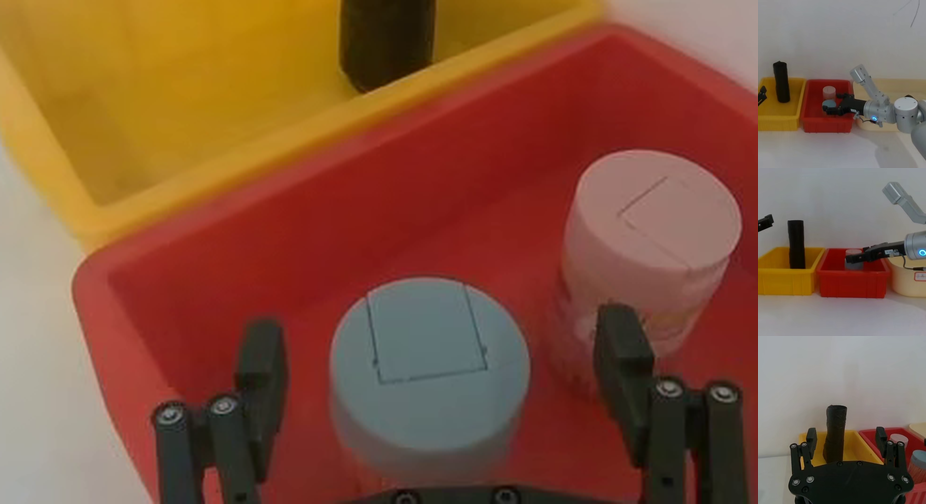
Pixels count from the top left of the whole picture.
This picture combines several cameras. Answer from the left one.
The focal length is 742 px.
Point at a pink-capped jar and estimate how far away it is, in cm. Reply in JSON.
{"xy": [651, 226], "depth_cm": 21.4}
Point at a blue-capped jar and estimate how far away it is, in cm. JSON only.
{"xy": [429, 377], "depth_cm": 17.4}
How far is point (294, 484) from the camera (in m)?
0.235
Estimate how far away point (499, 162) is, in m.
0.306
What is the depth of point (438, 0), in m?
0.403
